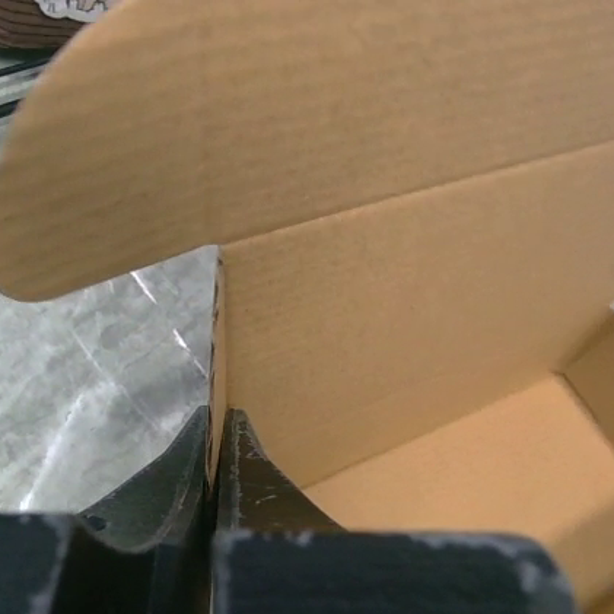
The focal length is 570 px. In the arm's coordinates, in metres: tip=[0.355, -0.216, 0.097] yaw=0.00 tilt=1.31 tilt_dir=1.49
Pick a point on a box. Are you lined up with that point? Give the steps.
Box: at (430, 188)
Spot straight below the gripper: (168, 480)
Offset right in the picture: about 0.029 m
Offset up in the picture: about 0.038 m
Picture right, in the arm's axes = (cos(yaw), sin(yaw)) = (cos(0.00), sin(0.00)) = (1.000, 0.000)
Picture up, in the arm's axes = (-sin(yaw), cos(yaw)) = (0.000, 1.000)
Move = offset right * picture right + offset up * picture up = 0.029 * (1.000, 0.000) + 0.038 * (0.000, 1.000) = (0.029, 0.038) m
Target = tip + move = (0.355, -0.216) + (0.029, 0.038) = (0.384, -0.178) m
Length of the move = sqrt(0.029^2 + 0.038^2) = 0.048 m
Lined up (within 0.02 m)? 0.048 >= 0.02, so no
